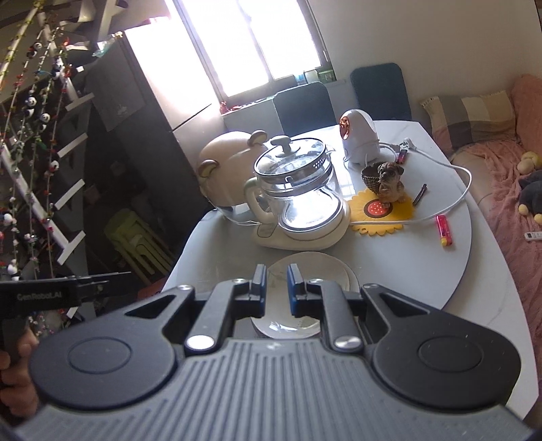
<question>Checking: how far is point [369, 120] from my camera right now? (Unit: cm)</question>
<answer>about 67.8 centimetres</answer>
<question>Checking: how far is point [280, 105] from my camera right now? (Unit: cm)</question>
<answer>about 151.3 centimetres</answer>
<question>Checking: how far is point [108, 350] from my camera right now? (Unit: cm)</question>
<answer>about 4.3 centimetres</answer>
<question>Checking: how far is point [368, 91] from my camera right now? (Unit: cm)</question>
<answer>about 142.5 centimetres</answer>
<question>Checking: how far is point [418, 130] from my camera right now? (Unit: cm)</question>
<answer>about 83.3 centimetres</answer>
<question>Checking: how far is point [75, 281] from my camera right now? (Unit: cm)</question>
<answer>about 14.7 centimetres</answer>
